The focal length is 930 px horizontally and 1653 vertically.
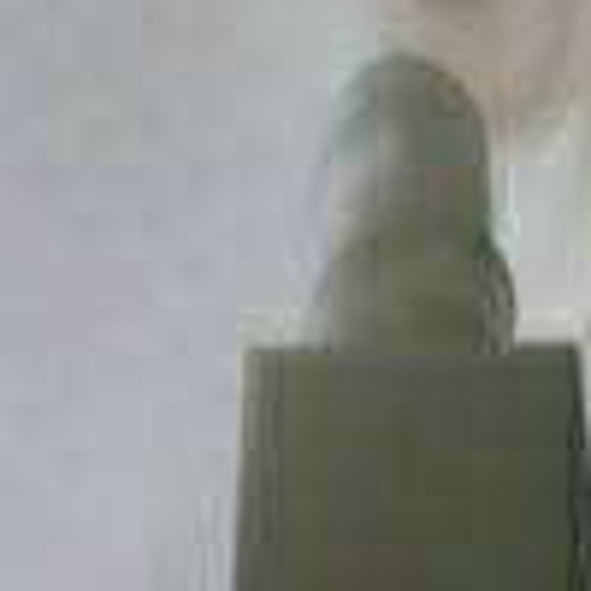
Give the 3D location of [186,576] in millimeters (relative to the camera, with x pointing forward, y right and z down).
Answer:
(176, -21, 30)

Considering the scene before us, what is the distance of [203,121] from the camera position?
0.490ft

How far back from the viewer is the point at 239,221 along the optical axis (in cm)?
15.5

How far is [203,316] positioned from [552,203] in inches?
2.32

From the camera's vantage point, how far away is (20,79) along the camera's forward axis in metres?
0.147

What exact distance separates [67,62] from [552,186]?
0.075m

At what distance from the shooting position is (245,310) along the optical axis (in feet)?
0.525

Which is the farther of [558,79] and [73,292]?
[73,292]

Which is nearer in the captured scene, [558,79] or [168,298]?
[558,79]

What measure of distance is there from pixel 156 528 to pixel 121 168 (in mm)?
42

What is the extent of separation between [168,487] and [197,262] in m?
0.027

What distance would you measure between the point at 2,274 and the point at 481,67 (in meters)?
0.080

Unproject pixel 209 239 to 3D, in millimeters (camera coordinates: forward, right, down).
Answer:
(156, -14, -5)

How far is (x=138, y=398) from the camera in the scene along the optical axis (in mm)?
165

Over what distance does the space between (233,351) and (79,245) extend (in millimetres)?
27

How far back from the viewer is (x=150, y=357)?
16.3 centimetres

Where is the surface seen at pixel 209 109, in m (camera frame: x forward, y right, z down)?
(0.149, -0.014, -0.017)

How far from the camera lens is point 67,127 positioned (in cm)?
14.9

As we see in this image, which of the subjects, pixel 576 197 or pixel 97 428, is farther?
pixel 97 428

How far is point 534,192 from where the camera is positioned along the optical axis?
0.143 m

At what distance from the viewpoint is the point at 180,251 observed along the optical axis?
0.157 meters
